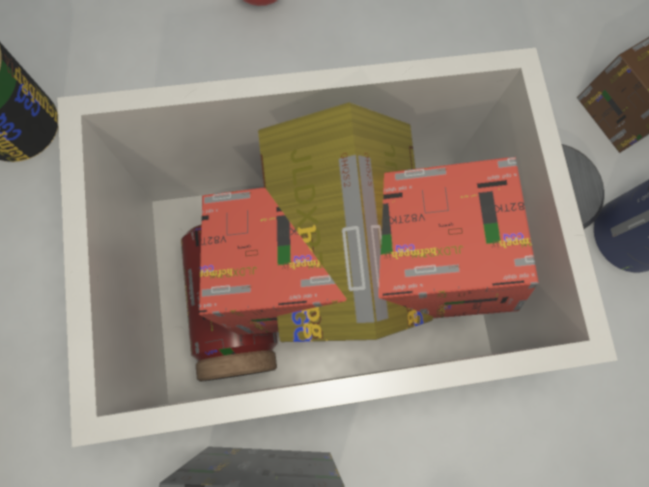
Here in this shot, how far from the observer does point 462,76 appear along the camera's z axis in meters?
0.35

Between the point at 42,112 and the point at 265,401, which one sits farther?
the point at 42,112

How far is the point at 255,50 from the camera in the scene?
1.768ft

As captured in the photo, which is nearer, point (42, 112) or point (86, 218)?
point (86, 218)

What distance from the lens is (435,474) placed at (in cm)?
45.5

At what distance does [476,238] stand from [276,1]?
0.37 meters

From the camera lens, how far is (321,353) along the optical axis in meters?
0.47

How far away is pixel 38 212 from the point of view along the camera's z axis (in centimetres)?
49.2

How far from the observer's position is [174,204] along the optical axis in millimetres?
496

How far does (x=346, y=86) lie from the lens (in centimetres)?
34.6

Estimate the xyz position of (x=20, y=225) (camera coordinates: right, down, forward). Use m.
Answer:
(-0.264, -0.015, 0.488)

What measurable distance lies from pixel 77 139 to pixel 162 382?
0.21 meters

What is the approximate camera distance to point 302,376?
46.6cm

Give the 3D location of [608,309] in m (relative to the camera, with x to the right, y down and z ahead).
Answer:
(0.254, 0.059, 0.494)

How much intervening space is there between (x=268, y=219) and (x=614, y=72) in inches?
13.92

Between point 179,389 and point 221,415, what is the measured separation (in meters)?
0.18
